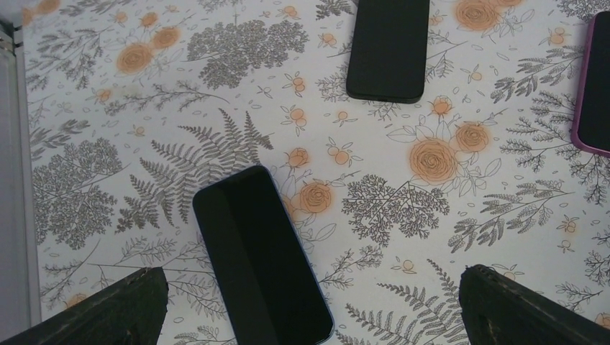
The fingertips would come level with the black phone at (388, 47) after a forward move of 254 mm.
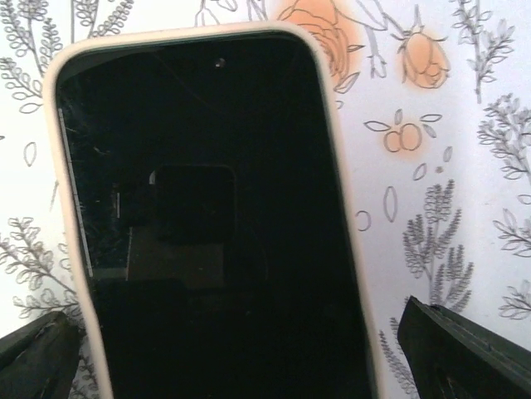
The fingertips would come level with the phone at (220, 224) after a forward move of 17 mm.
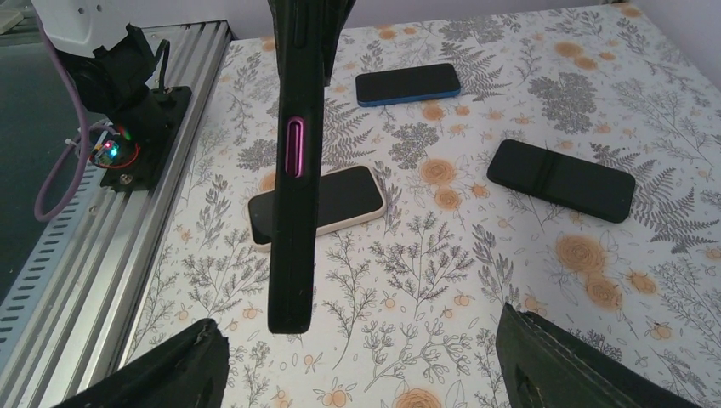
The fingertips would come level with the black phone case at (292, 255) after a forward move of 11 mm.
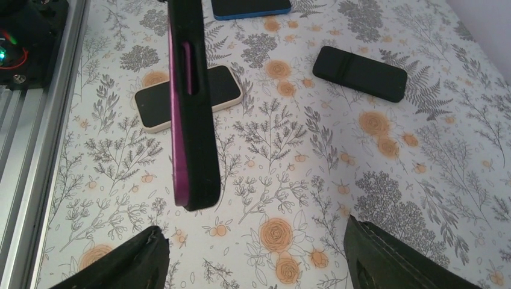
The fingertips would come level with the black phone at (361, 73) after a forward move of 363 mm.
